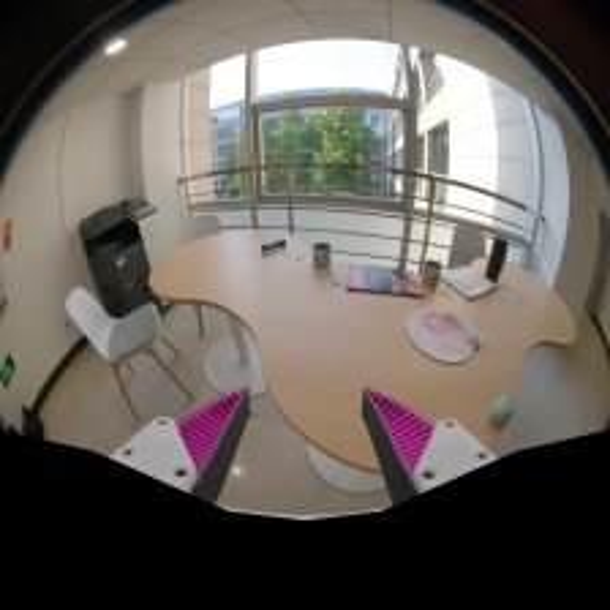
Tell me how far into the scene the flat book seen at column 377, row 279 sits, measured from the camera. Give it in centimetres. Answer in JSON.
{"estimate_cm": 86.7}
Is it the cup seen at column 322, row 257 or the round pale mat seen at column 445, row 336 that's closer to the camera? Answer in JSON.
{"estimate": "round pale mat"}
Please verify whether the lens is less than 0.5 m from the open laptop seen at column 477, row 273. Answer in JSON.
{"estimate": false}
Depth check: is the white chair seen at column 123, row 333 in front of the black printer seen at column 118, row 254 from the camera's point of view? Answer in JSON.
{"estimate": true}
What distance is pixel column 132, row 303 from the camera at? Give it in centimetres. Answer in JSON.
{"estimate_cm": 157.6}
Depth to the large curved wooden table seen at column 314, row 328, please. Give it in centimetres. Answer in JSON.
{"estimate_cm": 65.5}
